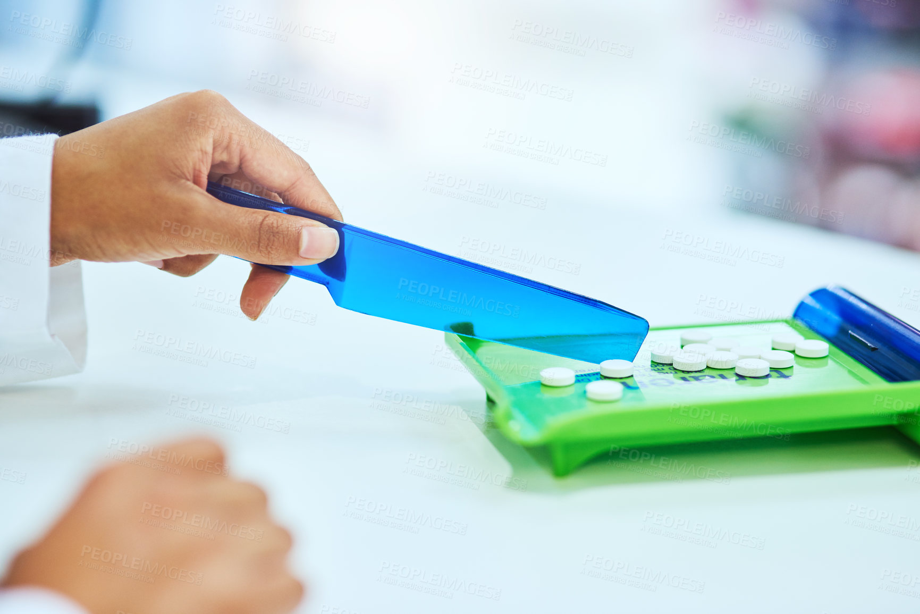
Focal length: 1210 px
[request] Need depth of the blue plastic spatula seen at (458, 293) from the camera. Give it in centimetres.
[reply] 48.3 cm
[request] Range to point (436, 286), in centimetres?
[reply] 48.2 cm
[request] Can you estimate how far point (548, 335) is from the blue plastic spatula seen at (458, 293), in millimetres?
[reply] 43 mm
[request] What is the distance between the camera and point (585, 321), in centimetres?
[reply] 49.4 cm
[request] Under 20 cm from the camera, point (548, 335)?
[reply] no
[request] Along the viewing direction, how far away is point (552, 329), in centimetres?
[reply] 49.5 cm
